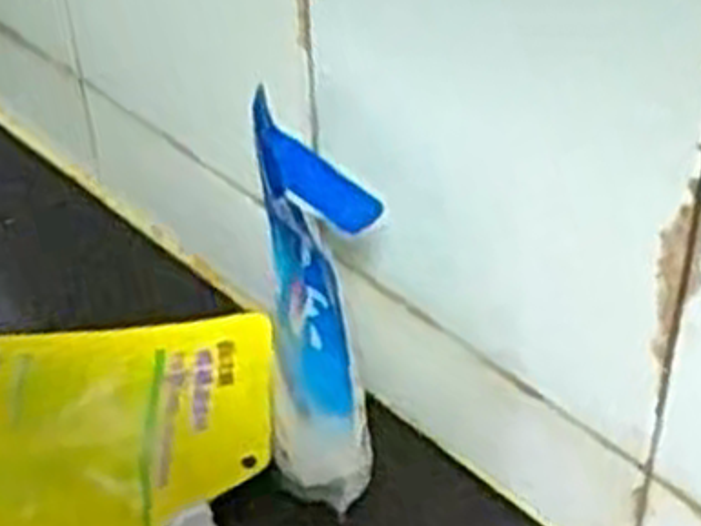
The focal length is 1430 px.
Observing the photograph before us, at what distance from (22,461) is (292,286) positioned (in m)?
0.17

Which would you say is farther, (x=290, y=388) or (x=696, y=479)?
(x=290, y=388)

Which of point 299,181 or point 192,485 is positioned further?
point 192,485

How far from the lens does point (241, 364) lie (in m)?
0.73

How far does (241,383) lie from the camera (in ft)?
2.36

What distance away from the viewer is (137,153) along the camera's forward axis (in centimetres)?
85.3

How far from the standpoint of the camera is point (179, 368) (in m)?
0.73

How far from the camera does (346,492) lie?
675 mm

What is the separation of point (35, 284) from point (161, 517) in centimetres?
29.2

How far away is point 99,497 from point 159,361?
0.271 ft

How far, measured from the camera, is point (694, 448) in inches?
22.60

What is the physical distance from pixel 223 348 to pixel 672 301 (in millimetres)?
275

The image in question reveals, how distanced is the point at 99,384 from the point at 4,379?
0.178 ft

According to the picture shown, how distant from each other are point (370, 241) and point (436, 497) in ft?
0.41

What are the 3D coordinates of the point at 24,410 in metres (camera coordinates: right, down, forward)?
(-0.164, 0.074, 0.715)

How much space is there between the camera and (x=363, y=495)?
2.221 feet

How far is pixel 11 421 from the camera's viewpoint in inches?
28.10

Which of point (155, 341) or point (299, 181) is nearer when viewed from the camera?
point (299, 181)

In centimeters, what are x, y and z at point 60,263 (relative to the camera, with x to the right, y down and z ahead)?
(-18.3, 0.0, 89.9)

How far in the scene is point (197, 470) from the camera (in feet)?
2.23

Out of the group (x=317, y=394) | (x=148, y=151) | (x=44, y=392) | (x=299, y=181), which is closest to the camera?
(x=299, y=181)

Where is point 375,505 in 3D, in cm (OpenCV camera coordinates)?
(1.2, 11.5, 67.8)

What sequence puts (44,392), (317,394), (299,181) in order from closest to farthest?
(299,181) < (317,394) < (44,392)
